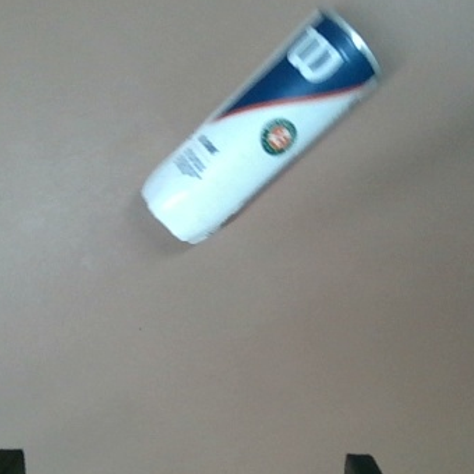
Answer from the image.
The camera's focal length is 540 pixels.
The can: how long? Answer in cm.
21.1 cm

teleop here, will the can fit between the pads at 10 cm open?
Yep

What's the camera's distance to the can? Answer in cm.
42.2 cm

